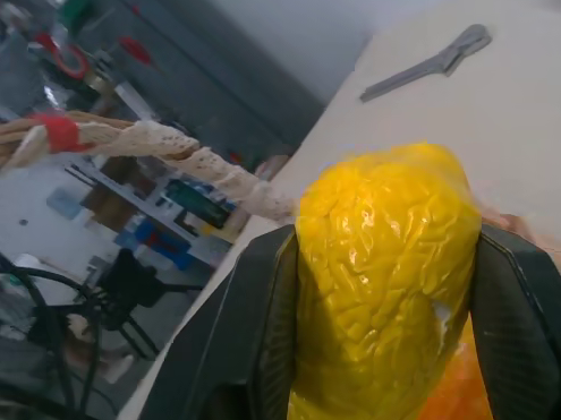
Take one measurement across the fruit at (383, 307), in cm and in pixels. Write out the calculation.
Actual span ≈ 3.3 cm
Endpoints: (298, 303), (467, 312)
Span in the image = sqrt((467 - 298)^2 + (312 - 303)^2) = 169 px
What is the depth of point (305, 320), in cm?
8.3
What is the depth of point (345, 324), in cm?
8.0
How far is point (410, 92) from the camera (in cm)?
57.2
